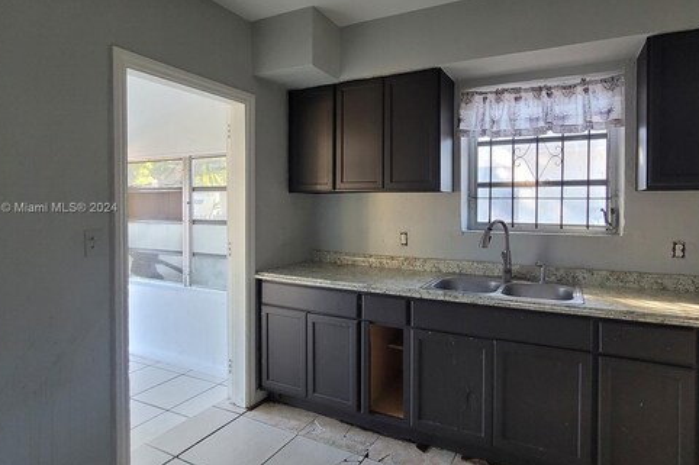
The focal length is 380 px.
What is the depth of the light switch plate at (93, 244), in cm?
172.9
